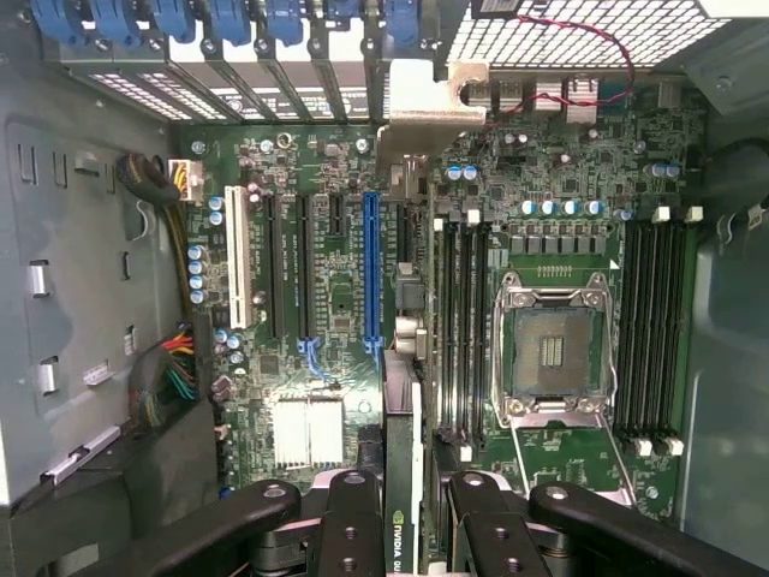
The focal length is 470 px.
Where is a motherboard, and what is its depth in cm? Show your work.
Position in the image: (526, 279)
Opposite edges: (190, 282), (690, 305)
Size in the image = √((690 - 190)² + (305 - 282)²) = 501 px
Actual size ≈ 31.8 cm
Distance from the camera = focal length · actual size / size in the image = 470 · 31.8 / 501 = 29.8 cm
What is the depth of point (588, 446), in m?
0.314
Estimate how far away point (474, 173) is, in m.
0.285
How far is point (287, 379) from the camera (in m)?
0.306
